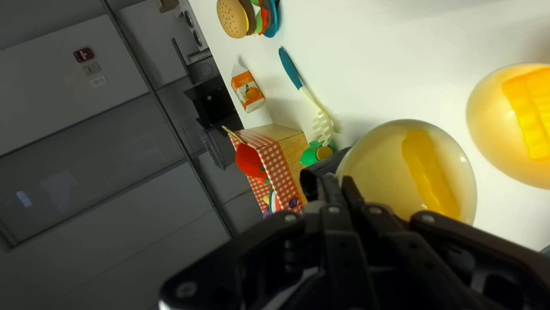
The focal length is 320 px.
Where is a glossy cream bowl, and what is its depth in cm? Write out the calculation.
Pixel: (405, 164)
Opposite edges: (356, 143), (476, 198)
Size in the image = sqrt((476 - 356)^2 + (198 - 143)^2) = 132 px
Real size: about 6.8 cm
Depth = focal length * real size / size in the image = 320 * 6.8 / 132 = 16.5 cm
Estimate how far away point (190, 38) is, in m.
2.524
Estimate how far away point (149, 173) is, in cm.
272.5
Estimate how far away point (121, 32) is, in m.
2.365
